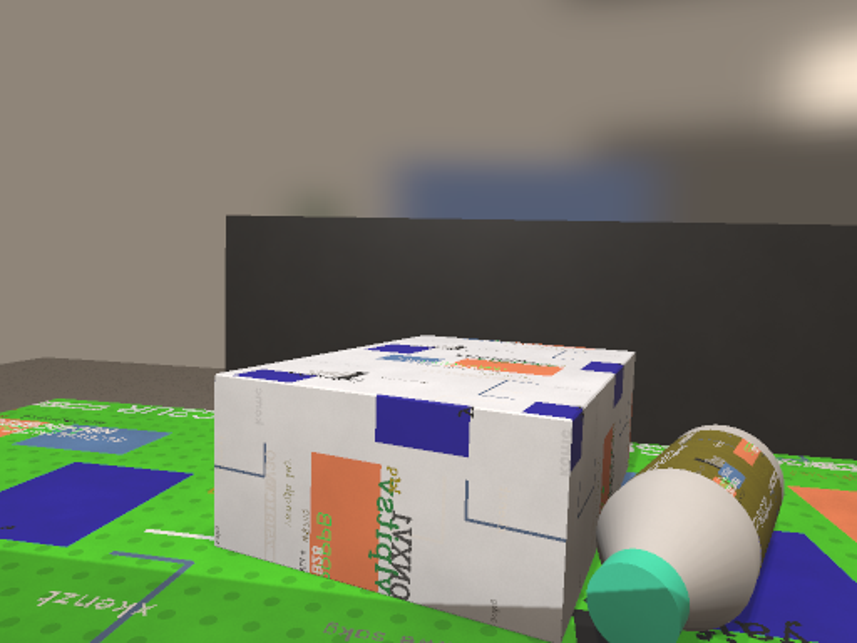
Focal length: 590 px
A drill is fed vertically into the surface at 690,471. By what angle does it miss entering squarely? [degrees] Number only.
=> 4
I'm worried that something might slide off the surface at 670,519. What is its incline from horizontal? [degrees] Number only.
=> 28
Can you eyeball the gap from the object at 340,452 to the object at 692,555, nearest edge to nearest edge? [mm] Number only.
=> 5
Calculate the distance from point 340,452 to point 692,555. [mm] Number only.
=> 140
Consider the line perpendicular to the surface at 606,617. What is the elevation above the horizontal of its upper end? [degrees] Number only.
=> 0
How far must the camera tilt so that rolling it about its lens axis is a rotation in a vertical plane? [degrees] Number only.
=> 4
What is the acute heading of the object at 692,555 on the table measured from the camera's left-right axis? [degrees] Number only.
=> 54
